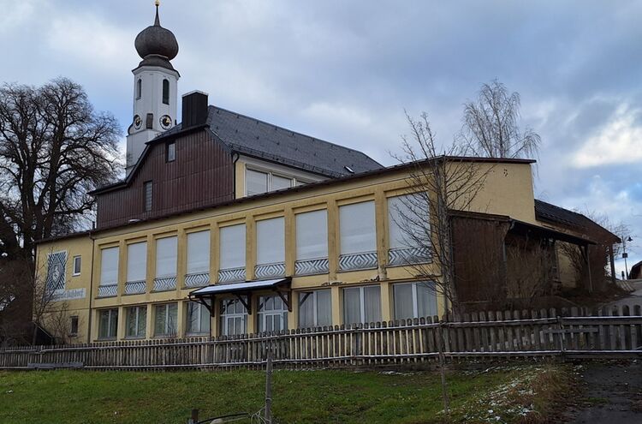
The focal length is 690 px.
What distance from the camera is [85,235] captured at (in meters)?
35.1

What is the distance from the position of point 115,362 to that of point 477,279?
1290cm

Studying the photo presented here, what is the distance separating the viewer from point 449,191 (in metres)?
19.9

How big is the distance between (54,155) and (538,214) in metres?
31.8

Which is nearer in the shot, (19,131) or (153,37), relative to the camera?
(19,131)

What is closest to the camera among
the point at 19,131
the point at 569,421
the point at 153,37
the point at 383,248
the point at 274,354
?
the point at 569,421

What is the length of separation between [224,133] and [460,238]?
17089mm

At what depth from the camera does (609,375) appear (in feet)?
39.1

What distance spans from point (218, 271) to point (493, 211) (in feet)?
38.2

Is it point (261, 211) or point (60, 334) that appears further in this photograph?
point (60, 334)

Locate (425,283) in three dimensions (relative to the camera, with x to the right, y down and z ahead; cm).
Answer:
(338, 231, 2230)

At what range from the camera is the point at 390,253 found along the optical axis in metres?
23.1

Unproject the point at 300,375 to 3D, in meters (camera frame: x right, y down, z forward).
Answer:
(-0.48, 3.72, 15.64)

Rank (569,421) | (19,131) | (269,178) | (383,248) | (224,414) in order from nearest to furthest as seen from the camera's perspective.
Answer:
(569,421), (224,414), (383,248), (269,178), (19,131)

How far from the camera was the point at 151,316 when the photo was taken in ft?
102

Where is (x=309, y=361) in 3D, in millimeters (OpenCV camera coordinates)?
(-311, 4011, 18500)

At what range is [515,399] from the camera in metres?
9.51

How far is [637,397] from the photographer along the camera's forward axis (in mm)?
10008

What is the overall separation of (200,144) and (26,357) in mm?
12866

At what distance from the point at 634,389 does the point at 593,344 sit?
9.69 ft

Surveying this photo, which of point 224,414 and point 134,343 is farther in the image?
point 134,343

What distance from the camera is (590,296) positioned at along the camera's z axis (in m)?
26.4

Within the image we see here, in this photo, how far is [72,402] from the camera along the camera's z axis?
586 inches
